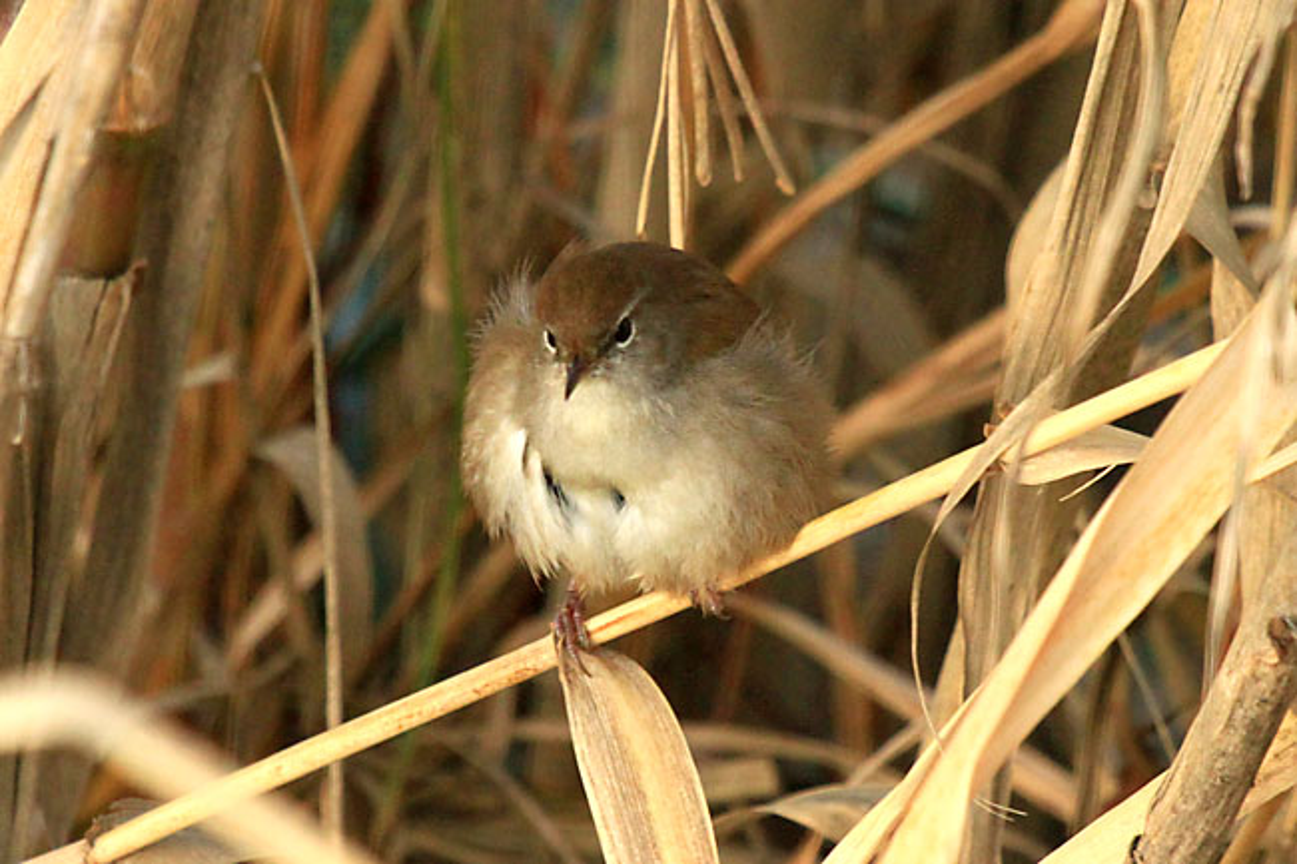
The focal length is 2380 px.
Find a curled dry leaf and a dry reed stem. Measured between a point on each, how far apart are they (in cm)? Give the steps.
Curled dry leaf: at (815, 809), depth ≈ 45.1 cm
Dry reed stem: at (324, 471), depth ≈ 46.5 cm
Offset across the image ≈ 11.4 cm
Depth offset = 46.5 - 45.1 = 1.4 cm
Distance = √(offset across the image² + depth offset²) = √(11.4² + 1.4²) = 11.5 cm
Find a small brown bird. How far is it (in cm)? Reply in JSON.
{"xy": [639, 428], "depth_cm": 48.3}
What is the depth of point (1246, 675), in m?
0.36
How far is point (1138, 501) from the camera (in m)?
0.34
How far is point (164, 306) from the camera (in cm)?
46.4
